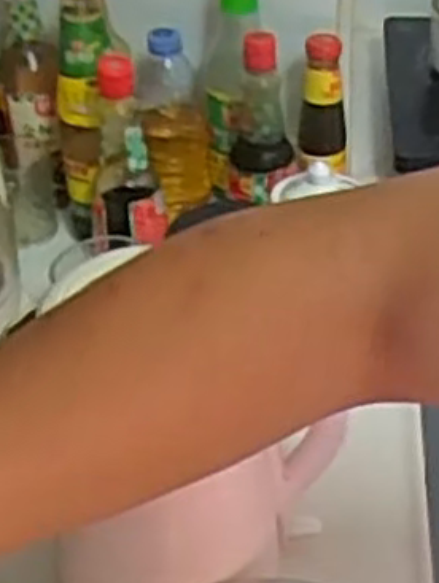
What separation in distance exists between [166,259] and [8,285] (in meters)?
0.569

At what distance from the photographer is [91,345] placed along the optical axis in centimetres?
37.2

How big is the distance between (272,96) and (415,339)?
653 mm

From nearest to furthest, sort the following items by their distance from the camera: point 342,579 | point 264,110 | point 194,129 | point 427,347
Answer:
point 427,347 → point 342,579 → point 264,110 → point 194,129

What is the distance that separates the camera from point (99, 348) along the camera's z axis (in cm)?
37.2

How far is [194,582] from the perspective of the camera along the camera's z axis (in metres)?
0.741

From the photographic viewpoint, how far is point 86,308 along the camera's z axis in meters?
0.379

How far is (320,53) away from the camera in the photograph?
3.327 ft

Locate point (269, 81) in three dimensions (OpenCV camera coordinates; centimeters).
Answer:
(4.5, -19.0, 97.4)

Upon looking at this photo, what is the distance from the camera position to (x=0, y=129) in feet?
3.586

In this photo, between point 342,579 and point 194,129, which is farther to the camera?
point 194,129

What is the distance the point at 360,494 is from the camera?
0.760 m

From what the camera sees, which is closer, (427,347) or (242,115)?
(427,347)

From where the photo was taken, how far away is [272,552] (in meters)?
0.766

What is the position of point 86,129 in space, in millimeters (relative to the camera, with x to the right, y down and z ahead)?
(-119, -147, 986)

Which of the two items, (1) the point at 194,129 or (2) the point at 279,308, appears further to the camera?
(1) the point at 194,129

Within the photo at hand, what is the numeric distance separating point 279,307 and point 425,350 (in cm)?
5.1

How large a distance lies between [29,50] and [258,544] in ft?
1.754

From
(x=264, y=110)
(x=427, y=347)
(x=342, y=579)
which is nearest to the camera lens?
(x=427, y=347)

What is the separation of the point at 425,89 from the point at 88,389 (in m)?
0.953

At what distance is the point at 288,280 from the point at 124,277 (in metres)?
0.058

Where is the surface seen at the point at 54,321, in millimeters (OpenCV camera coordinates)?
(-56, 10, 380)

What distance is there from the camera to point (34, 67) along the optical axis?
3.454 feet
